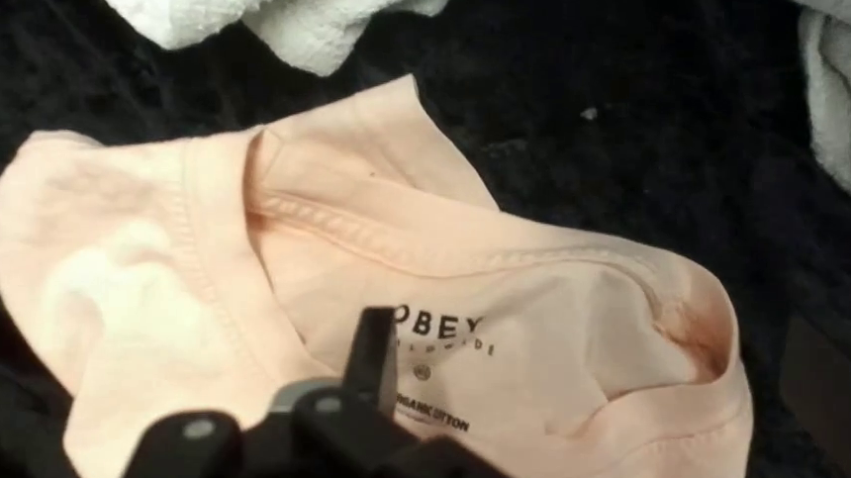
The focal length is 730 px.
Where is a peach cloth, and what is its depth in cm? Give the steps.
Position in the image: (196, 252)
Edge pixels: (0, 292), (721, 286)
Size in the image = sqrt((721 - 0)**2 + (292 - 286)**2) = 721 px
True size ~ 21.5 cm
Depth = focal length * true size / size in the image = 730 * 21.5 / 721 = 21.8 cm
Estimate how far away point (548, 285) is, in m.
0.202
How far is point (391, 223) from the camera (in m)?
0.219
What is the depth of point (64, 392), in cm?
23.3
